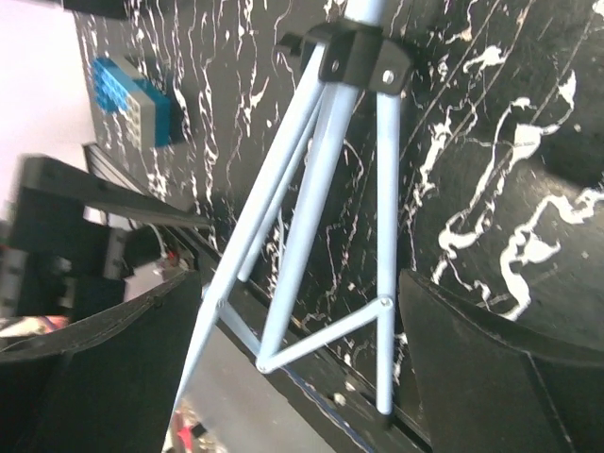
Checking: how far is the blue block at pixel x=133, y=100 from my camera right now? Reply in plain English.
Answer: 431 millimeters.
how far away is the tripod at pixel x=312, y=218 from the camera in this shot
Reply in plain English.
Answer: Roughly 253 millimeters from the viewpoint.
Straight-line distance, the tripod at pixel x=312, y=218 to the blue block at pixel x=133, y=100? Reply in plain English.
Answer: About 307 millimeters, straight-line.
